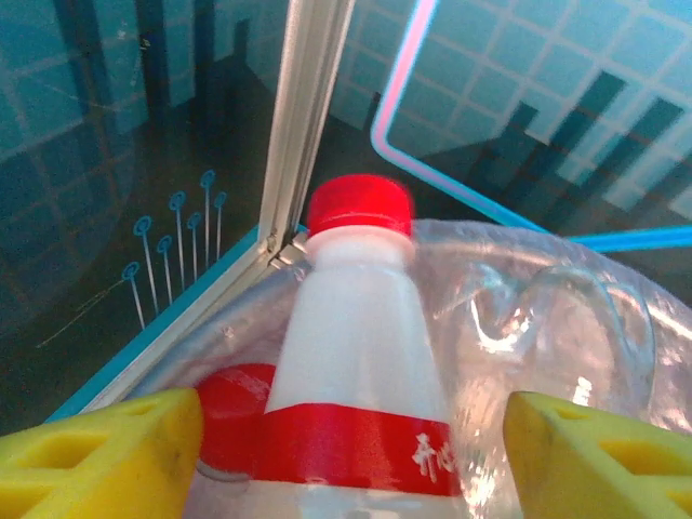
Find out if pixel [142, 269] is farther than 0.82 metres from the camera
Return a boolean.
Answer:
false
distance from pixel [373, 330] to pixel [528, 466]? I need it in m.
Answer:
0.043 metres
Is pixel [94, 50] or pixel [373, 330] the nearer one?
Answer:
pixel [373, 330]
Need the camera-distance difference: pixel [148, 327] minus pixel [479, 257]. I need it in m.
Answer:
0.250 metres
Depth of pixel [528, 466] from the viewer? I need it in m.
Answer:
0.082 metres
